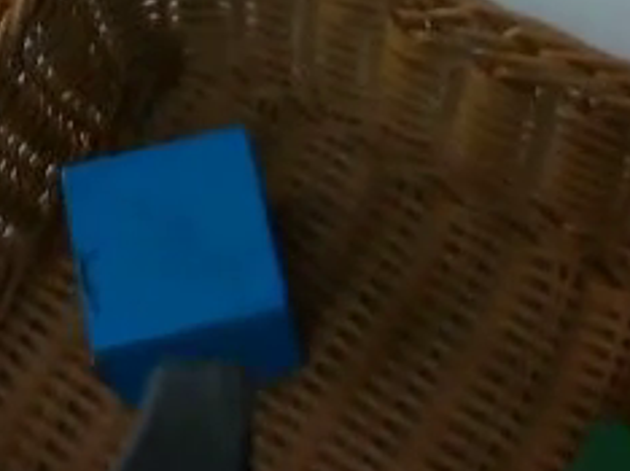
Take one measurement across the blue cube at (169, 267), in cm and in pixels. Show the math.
Real size ≈ 4.9 cm
Edges: (78, 285), (276, 248)
Size in the image = √((276 − 78)² + (285 − 248)²) = 201 px
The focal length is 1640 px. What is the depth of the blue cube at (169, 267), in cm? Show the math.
Depth = focal length × real size / size in the image = 1640 × 4.9 / 201 = 40.0 cm
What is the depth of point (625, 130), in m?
0.405
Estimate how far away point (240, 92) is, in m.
0.471
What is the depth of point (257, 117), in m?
0.467
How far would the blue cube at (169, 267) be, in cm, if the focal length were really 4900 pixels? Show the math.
Depth = focal length × real size / size in the image = 4900 × 4.9 / 201 = 119.5 cm
